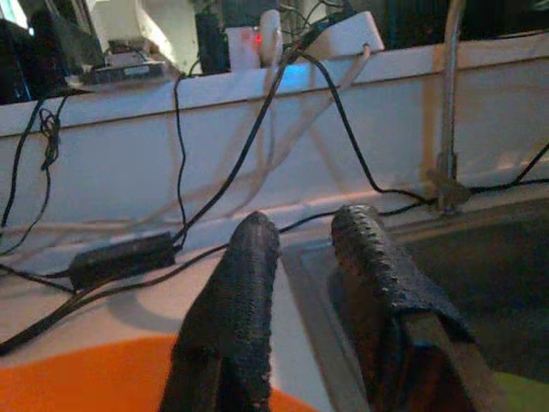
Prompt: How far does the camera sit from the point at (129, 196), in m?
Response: Around 0.481 m.

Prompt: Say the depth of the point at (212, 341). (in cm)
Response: I'd say 6.0 cm.

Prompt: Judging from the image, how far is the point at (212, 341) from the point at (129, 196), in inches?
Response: roughly 18.3 in

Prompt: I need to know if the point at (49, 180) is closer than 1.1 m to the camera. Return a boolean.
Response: True

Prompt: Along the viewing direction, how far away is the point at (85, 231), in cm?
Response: About 48.5 cm.

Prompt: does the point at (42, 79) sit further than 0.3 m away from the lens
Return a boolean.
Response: True

